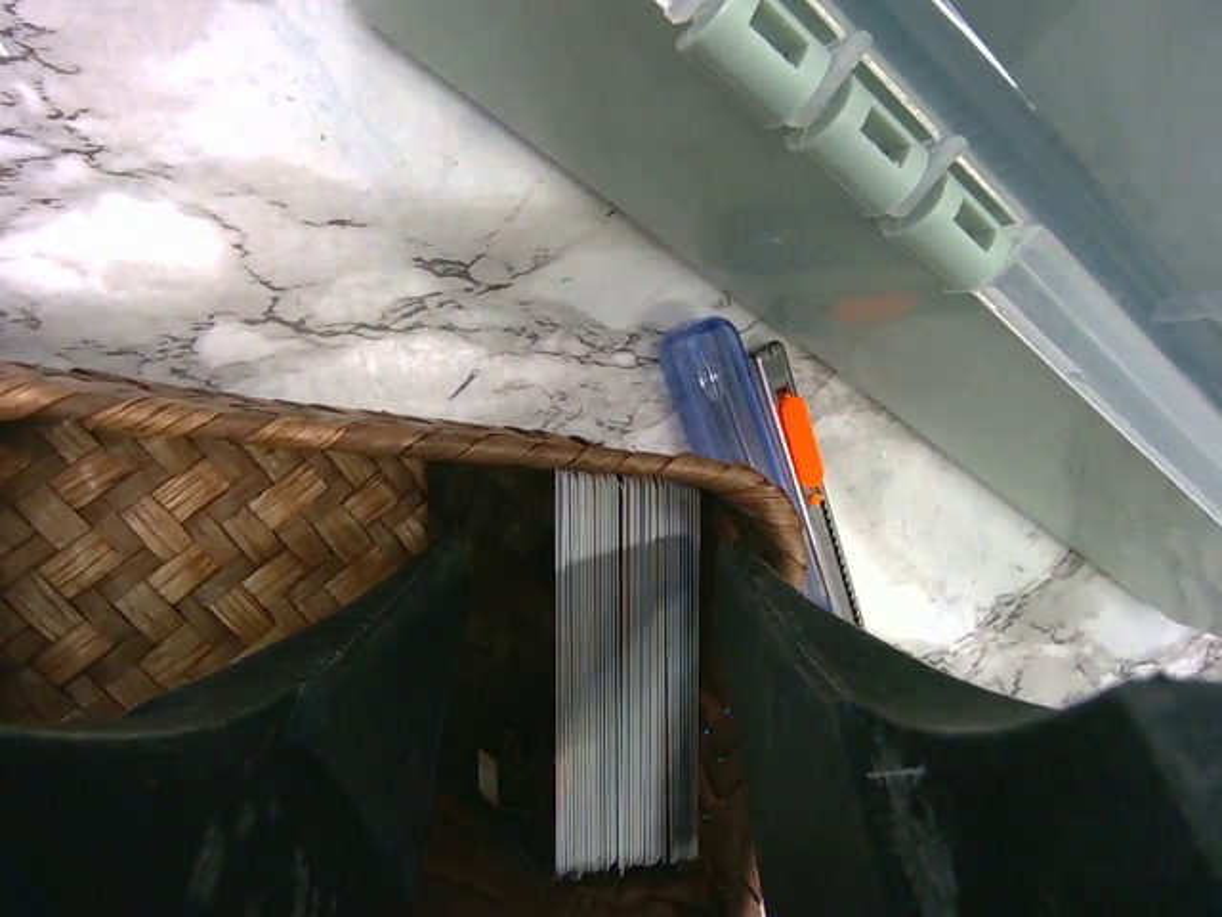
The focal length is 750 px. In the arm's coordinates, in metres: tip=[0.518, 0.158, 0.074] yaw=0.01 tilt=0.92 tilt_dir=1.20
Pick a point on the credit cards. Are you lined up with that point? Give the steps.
Credit cards: at (627, 671)
Going straight down, the gripper lands at: (587, 562)
Error right in the picture: about 0.006 m
Error up in the picture: about -0.022 m
Picture right, in the arm's axes = (cos(yaw), sin(yaw)) = (cos(0.01), sin(0.01)) = (1.000, 0.010)
Picture up, in the arm's axes = (-sin(yaw), cos(yaw)) = (-0.010, 1.000)
Move = error right * picture right + error up * picture up = 0.006 * (1.000, 0.010) + (-0.022) * (-0.010, 1.000) = (0.006, -0.022) m
Goal = tip + move = (0.518, 0.158) + (0.006, -0.022) = (0.524, 0.136) m
Distance to move = sqrt(0.006^2 + (-0.022)^2) = 0.023 m
Lined up (within 0.02 m)? 0.023 >= 0.02, so no
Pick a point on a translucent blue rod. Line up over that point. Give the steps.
Translucent blue rod: at (720, 400)
Going straight down, the gripper lands at: (587, 562)
Error right in the picture: about 0.057 m
Error up in the picture: about 0.034 m
Picture right, in the arm's axes = (cos(yaw), sin(yaw)) = (cos(0.01), sin(0.01)) = (1.000, 0.010)
Picture up, in the arm's axes = (-sin(yaw), cos(yaw)) = (-0.010, 1.000)
Move = error right * picture right + error up * picture up = 0.057 * (1.000, 0.010) + 0.034 * (-0.010, 1.000) = (0.057, 0.035) m
Goal = tip + move = (0.518, 0.158) + (0.057, 0.035) = (0.575, 0.193) m
Distance to move = sqrt(0.057^2 + 0.035^2) = 0.067 m
Lined up before the move (within 0.02 m)? 0.067 >= 0.02, so no
